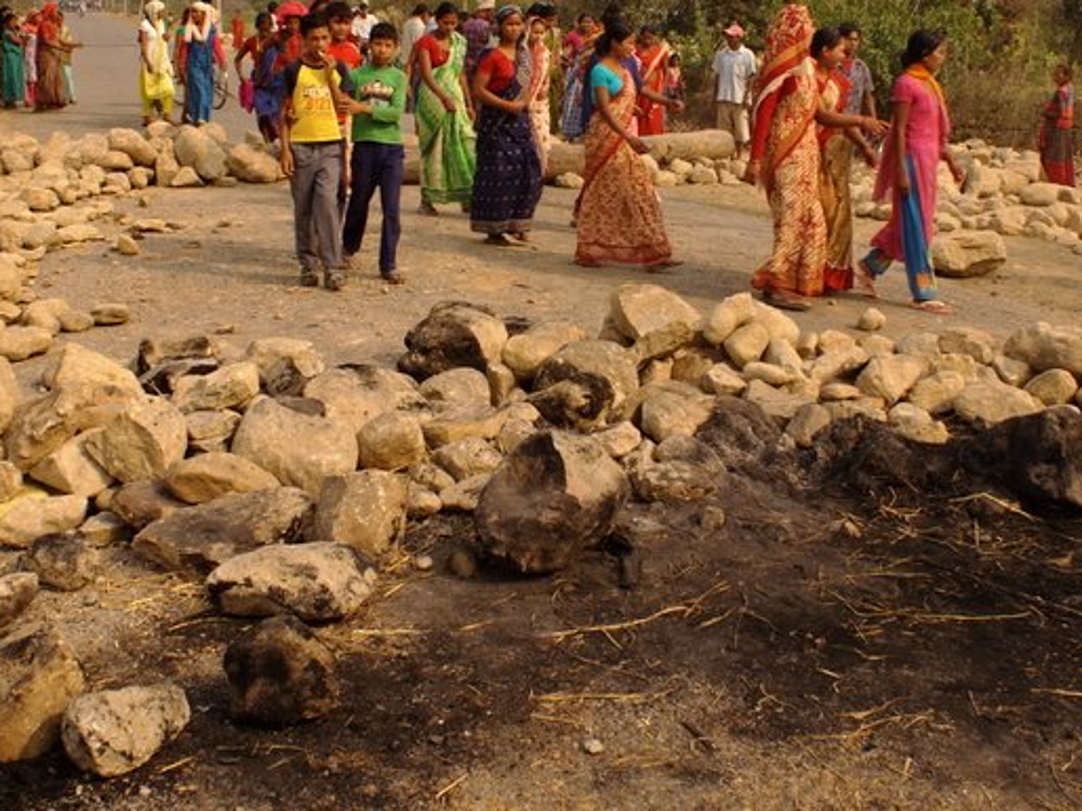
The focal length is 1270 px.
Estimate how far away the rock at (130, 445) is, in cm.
407.0
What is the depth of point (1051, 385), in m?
5.266
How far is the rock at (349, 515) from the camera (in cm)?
376.4
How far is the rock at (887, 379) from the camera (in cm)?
517.6
